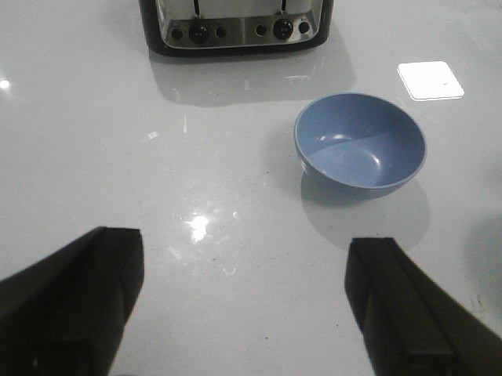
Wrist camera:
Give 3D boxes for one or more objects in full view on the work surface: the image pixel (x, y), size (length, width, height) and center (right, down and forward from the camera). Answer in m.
blue bowl: [353, 145], [0.133, 0.131, 0.057], [0.113, -0.038, 0.423] m

